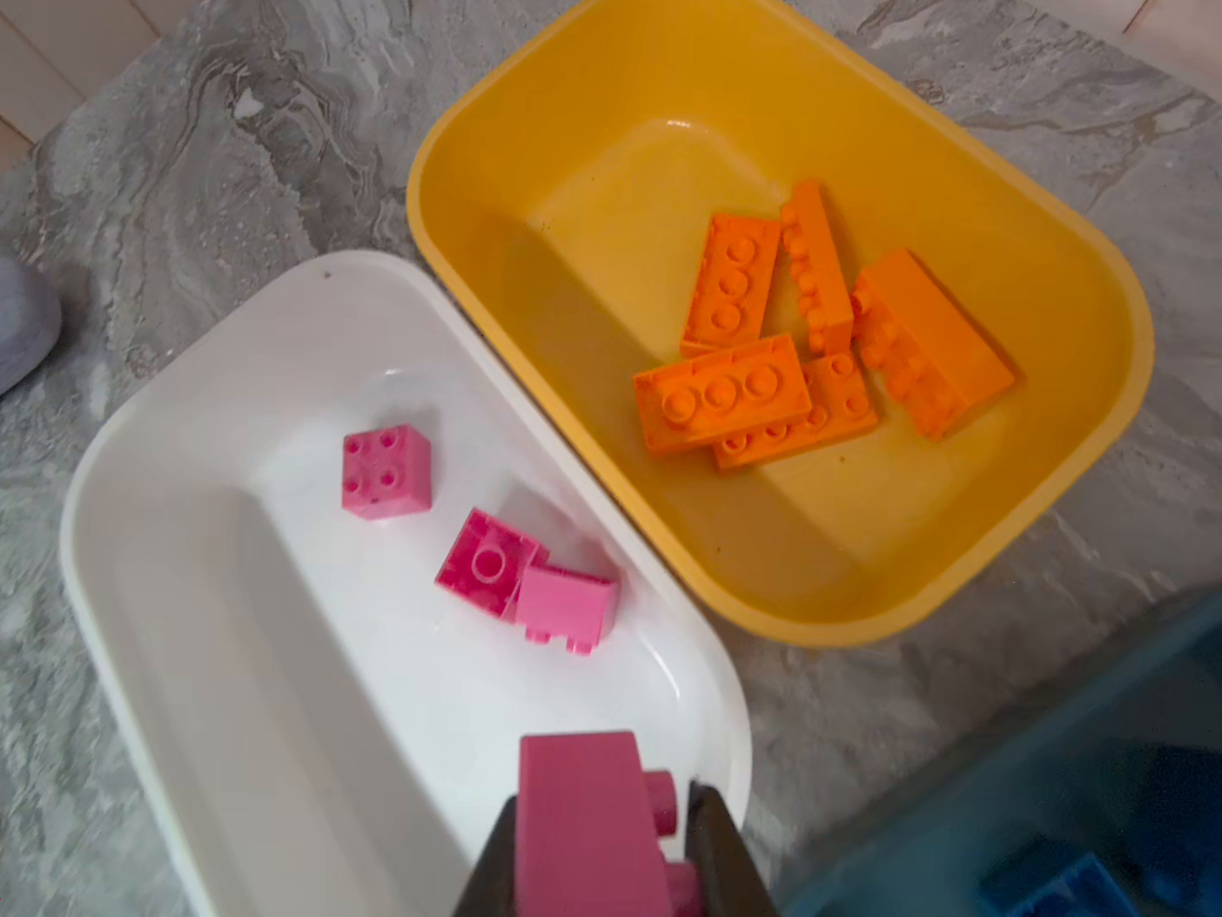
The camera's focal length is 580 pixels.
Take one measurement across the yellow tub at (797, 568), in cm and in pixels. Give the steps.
True size ≈ 16.7 cm
Opposite edges: (582, 456), (959, 128)
Apparent size = sqrt((959 - 582)^2 + (456 - 128)^2) = 500 px
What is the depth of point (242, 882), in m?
0.18
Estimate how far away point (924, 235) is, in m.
0.22
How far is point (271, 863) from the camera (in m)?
0.19
